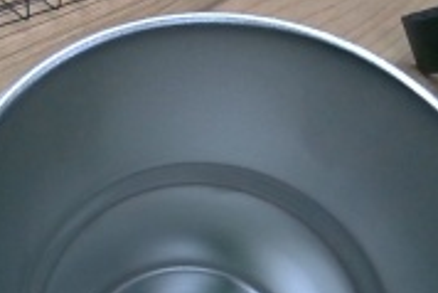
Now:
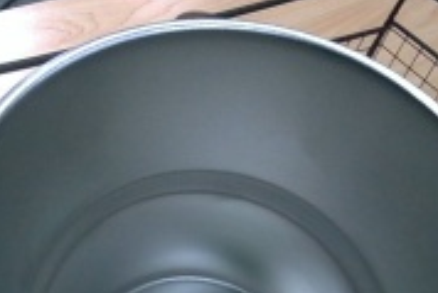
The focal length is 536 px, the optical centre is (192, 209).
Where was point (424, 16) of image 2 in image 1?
out of view
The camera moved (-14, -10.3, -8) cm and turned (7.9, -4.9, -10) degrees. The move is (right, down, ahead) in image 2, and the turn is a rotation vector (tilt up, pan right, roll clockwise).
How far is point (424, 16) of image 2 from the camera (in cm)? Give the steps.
Same point in image 1: out of view, so can't triangulate
Estimated depth: about 51.1 cm
